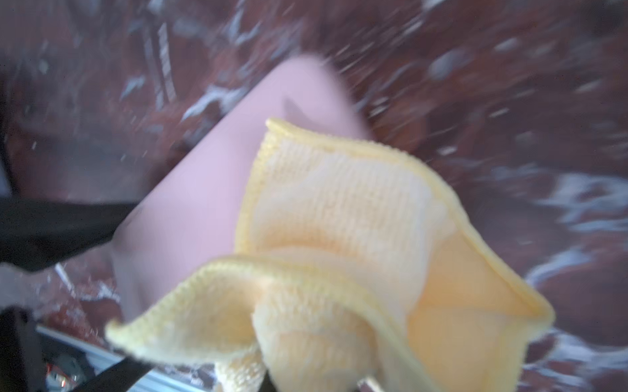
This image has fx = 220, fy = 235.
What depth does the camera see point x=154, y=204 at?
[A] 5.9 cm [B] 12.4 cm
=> B
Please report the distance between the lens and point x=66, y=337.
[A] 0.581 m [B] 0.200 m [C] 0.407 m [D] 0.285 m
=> D
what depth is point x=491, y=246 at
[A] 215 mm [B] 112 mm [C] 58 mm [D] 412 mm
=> B
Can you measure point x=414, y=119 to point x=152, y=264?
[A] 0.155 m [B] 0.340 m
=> A
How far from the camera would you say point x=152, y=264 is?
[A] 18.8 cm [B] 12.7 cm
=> B
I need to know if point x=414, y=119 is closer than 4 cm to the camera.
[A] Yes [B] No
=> B
